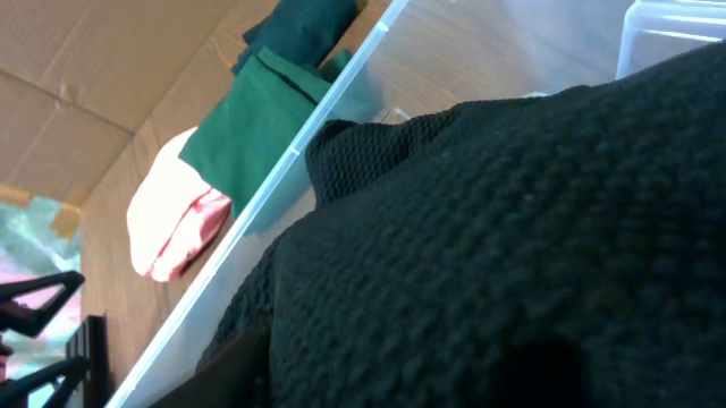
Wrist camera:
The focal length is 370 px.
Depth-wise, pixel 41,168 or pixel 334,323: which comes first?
pixel 334,323

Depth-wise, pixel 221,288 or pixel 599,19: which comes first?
pixel 221,288

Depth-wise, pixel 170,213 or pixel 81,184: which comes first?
pixel 170,213

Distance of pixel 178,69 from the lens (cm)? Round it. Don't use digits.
seventy-two centimetres

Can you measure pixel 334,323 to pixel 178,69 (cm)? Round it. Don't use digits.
eighty centimetres

